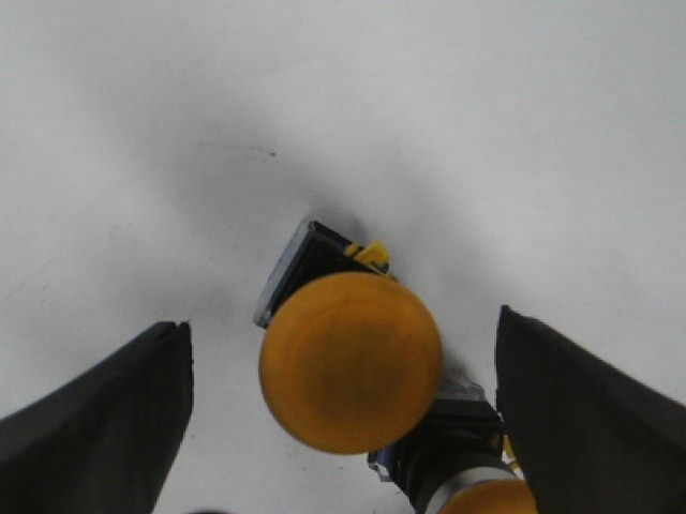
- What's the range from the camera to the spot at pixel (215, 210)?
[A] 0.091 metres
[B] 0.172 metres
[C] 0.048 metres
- B
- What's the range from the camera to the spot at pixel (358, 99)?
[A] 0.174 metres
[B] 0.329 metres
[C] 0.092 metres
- A
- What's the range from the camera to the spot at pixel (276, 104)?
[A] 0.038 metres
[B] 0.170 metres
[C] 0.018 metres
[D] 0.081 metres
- B
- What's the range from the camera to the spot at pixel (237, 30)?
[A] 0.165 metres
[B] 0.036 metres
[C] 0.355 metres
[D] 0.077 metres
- A
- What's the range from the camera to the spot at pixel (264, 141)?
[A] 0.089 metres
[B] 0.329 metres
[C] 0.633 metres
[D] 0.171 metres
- D
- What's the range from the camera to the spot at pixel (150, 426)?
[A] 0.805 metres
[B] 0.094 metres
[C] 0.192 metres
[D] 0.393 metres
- B
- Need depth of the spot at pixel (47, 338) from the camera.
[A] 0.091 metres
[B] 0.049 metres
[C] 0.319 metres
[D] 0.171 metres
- D
